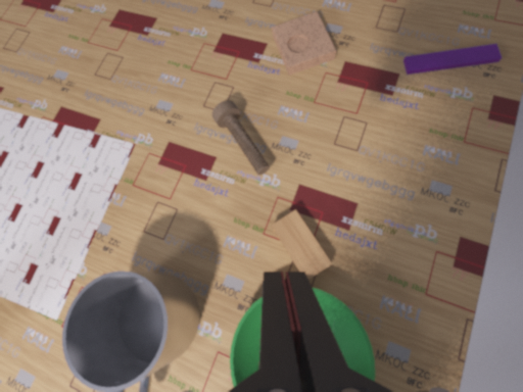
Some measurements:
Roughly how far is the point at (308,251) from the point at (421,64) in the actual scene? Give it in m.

0.249 m

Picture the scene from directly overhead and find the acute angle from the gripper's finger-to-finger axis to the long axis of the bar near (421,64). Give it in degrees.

4°

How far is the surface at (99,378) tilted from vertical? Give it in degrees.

0°

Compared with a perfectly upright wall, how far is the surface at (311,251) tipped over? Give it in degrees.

90°

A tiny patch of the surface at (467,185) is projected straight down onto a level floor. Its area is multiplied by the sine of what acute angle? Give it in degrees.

90°

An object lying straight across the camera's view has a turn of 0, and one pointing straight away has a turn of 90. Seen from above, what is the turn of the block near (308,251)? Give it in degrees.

59°

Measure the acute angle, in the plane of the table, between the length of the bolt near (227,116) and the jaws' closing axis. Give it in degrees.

59°

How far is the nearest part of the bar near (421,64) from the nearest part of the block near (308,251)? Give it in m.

0.208 m

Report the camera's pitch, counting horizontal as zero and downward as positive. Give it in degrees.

72°

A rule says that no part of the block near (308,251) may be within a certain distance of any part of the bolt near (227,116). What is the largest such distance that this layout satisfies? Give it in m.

0.054 m

